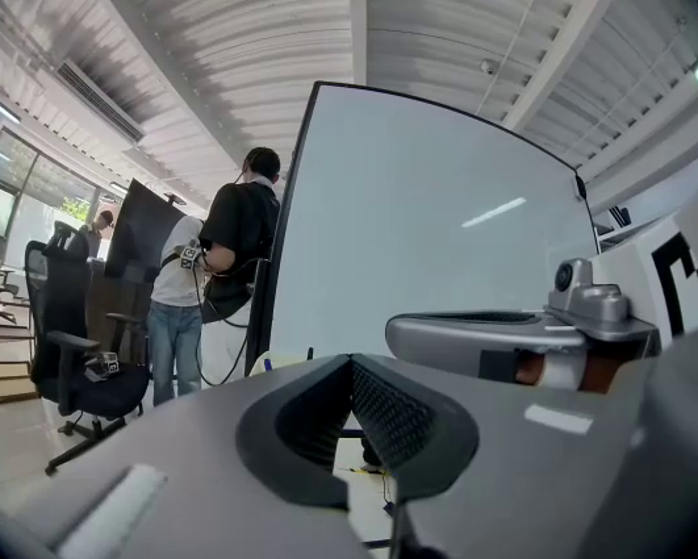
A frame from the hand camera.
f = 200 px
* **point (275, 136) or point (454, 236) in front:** point (454, 236)
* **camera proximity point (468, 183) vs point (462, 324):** point (462, 324)
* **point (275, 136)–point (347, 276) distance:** 2.420 m
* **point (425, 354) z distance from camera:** 0.100 m
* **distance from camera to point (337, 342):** 0.353 m
